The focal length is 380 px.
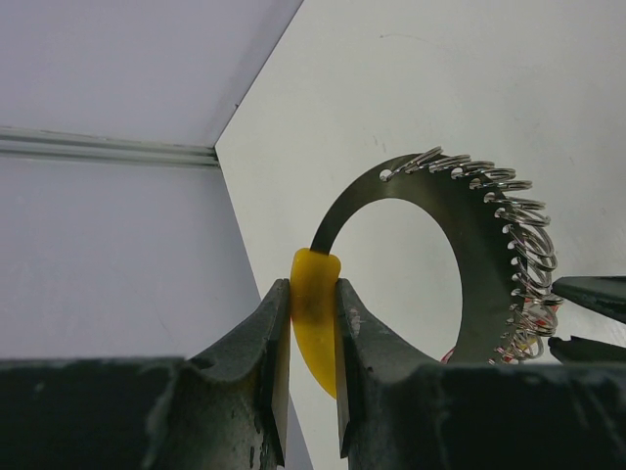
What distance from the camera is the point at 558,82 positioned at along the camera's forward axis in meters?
0.290

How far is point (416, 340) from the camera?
405mm

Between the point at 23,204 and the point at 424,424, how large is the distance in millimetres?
684

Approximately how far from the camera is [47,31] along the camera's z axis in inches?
18.15

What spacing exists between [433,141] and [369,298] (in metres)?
0.192

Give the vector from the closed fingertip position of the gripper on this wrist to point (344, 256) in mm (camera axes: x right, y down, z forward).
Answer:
(35, 8, 332)

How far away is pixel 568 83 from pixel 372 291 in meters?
0.275

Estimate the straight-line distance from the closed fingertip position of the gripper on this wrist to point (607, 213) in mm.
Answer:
245

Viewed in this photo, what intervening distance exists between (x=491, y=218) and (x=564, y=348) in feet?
0.197

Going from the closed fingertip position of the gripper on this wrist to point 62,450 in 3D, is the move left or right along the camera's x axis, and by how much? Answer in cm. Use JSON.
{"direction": "left", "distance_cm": 1.8}

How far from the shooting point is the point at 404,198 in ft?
0.421

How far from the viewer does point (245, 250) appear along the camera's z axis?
0.734 m

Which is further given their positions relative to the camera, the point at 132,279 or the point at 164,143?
the point at 164,143

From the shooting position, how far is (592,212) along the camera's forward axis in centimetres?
27.8

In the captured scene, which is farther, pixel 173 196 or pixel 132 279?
pixel 173 196

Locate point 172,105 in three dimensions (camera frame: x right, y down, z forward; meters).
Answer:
(-0.245, -0.216, 0.636)

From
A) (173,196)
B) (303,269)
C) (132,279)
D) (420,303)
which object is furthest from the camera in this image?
(173,196)

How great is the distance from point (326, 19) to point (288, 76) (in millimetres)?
99

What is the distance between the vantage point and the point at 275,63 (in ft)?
1.876

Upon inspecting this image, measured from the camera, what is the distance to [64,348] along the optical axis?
1.637ft

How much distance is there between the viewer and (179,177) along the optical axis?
0.726 meters

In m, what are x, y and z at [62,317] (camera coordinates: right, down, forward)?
(-0.349, 0.113, 0.513)

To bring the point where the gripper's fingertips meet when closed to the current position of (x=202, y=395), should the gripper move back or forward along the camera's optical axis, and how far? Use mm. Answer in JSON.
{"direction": "back", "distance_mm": 109}

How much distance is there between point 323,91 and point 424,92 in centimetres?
15.7

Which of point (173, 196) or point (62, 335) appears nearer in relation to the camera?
point (62, 335)

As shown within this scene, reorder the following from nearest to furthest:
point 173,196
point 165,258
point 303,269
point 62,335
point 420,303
point 303,269 → point 420,303 → point 62,335 → point 165,258 → point 173,196

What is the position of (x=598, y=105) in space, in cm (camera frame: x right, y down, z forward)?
(20.1, -9.3, 27.1)
